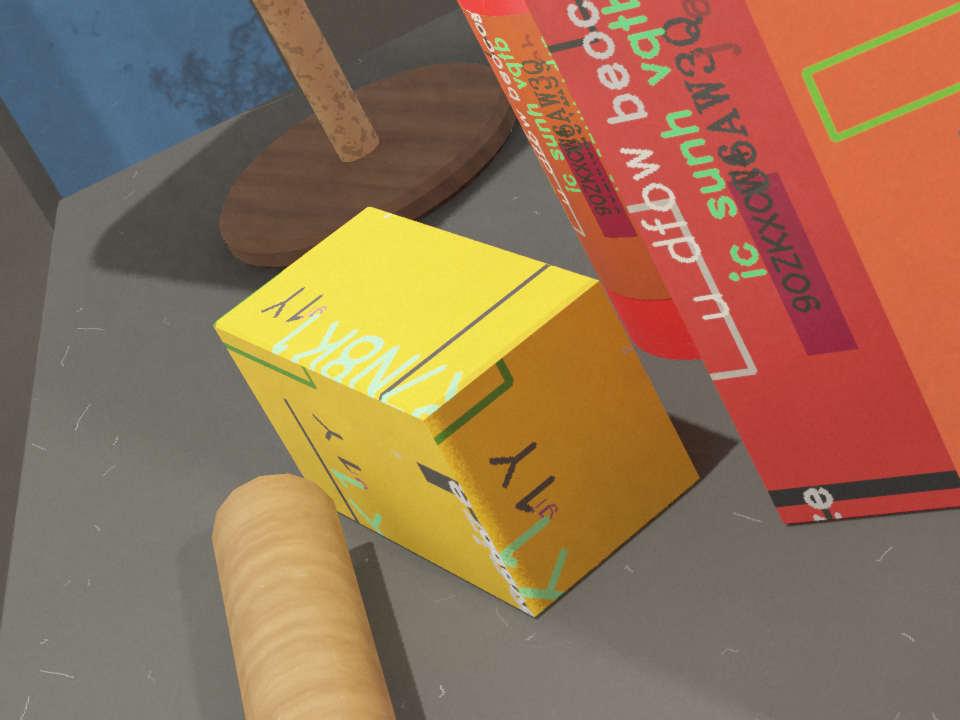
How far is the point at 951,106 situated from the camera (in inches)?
11.36

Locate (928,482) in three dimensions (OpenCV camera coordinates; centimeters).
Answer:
(7.4, 2.0, 43.0)

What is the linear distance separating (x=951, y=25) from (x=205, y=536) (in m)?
0.287

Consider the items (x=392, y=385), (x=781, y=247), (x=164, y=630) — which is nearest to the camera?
(x=781, y=247)

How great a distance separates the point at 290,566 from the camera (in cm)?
46.3

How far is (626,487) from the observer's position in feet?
1.524

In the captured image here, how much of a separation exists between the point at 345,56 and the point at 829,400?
1580mm

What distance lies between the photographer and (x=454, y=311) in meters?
0.465

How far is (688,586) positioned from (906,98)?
0.571 ft

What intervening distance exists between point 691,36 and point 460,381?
3.18 inches

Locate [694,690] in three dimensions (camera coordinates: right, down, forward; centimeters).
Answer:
(3.5, 5.4, 42.3)

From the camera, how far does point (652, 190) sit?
0.414m

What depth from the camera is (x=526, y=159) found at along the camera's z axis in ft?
2.039

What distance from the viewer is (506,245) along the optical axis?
588mm

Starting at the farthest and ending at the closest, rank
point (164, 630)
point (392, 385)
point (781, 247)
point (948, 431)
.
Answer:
1. point (164, 630)
2. point (392, 385)
3. point (781, 247)
4. point (948, 431)

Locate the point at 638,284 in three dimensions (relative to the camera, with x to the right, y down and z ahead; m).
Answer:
(0.031, -0.015, 0.504)

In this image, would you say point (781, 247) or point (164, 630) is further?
point (164, 630)

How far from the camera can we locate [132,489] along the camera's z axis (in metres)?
0.572

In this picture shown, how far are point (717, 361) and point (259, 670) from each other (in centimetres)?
9.3

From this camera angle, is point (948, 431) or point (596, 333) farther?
point (596, 333)

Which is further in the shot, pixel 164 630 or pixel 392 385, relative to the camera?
pixel 164 630

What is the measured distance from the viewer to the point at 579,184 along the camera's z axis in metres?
0.495

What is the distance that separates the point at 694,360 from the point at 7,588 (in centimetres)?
16.0
